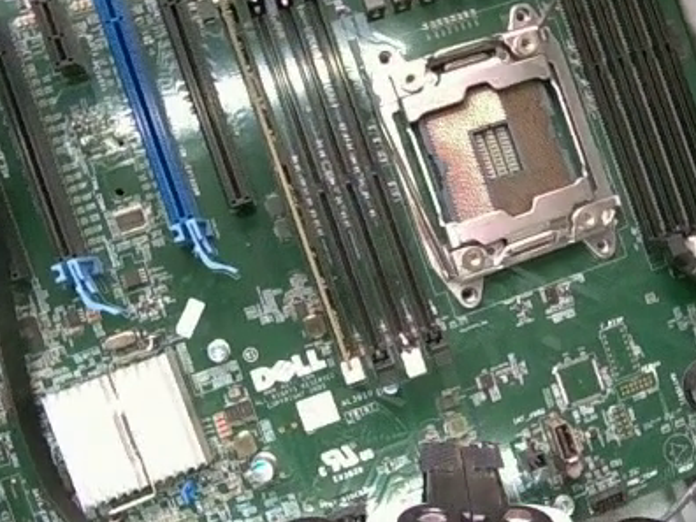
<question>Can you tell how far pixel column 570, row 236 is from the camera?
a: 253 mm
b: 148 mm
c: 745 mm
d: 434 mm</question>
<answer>a</answer>
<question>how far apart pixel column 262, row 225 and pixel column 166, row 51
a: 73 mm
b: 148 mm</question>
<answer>a</answer>
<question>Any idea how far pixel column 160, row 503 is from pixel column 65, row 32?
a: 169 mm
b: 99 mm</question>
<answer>a</answer>
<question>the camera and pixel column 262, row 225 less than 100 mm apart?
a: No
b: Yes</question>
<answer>a</answer>
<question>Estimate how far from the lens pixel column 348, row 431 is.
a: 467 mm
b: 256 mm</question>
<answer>b</answer>
